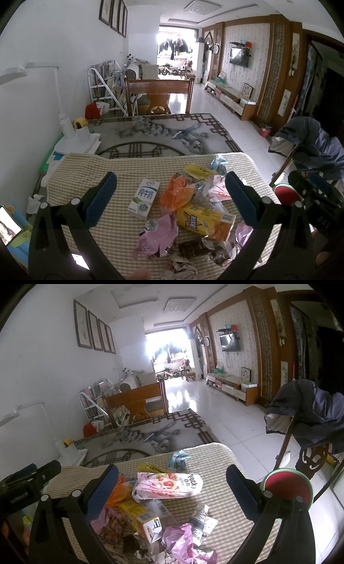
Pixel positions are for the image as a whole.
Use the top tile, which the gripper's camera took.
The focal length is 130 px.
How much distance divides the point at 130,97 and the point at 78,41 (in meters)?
0.625

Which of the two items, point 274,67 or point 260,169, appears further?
point 274,67

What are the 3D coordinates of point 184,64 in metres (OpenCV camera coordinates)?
(0.558, -2.905, 4.894)

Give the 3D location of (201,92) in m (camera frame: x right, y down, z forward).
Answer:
(0.905, -1.308, 3.797)

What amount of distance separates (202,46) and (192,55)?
2.139ft

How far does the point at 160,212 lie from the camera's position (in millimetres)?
302

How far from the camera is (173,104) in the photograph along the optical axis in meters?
2.856

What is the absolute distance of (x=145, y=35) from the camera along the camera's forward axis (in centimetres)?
268.3

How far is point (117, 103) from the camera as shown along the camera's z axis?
102.7 centimetres

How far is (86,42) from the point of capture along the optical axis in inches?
27.39

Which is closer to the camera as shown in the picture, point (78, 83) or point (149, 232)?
point (149, 232)

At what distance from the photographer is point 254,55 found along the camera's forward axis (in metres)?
2.060

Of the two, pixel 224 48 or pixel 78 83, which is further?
pixel 224 48

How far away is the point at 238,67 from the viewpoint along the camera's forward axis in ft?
8.981

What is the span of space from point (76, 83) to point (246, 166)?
3.594ft

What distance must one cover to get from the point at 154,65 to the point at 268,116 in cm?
297.0

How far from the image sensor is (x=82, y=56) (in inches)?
27.69

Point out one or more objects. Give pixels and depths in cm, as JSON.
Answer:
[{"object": "yellow snack box", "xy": [204, 222], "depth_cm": 22.3}, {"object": "white milk carton", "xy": [144, 198], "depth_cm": 30.1}, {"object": "orange plastic bag", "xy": [176, 193], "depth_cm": 26.9}, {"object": "pink wrapper", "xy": [156, 237], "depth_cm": 19.1}, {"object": "white desk lamp", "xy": [62, 120], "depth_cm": 41.2}, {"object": "wooden chair", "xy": [158, 97], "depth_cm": 76.3}]
